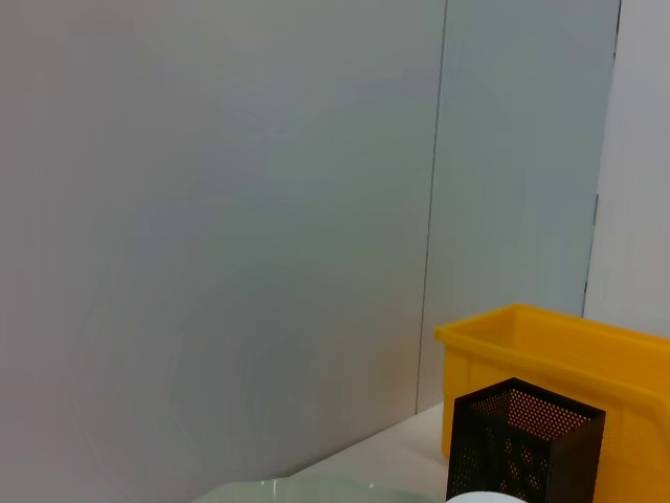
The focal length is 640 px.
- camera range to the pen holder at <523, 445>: 39.3 centimetres
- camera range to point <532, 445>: 39.0 centimetres
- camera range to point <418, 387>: 65.9 centimetres
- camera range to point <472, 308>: 71.5 centimetres
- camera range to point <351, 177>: 53.5 centimetres
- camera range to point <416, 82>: 57.8 centimetres
